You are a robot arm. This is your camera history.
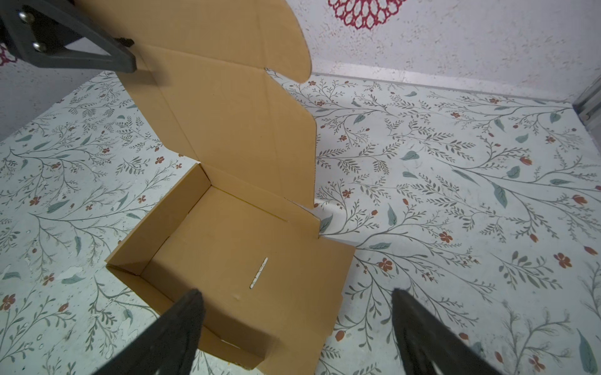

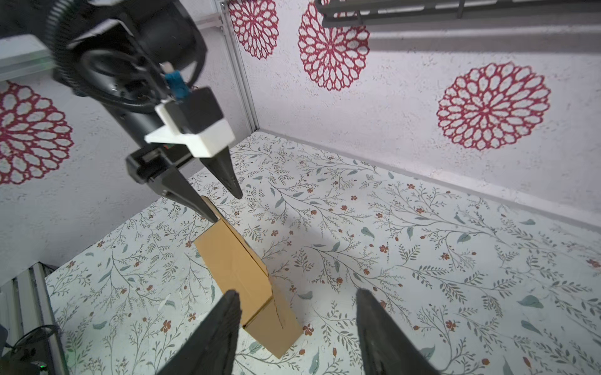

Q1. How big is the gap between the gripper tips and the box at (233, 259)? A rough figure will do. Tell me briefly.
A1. The box at (233, 259) sits 20 cm from the gripper's fingertips.

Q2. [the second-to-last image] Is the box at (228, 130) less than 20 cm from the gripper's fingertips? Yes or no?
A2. yes

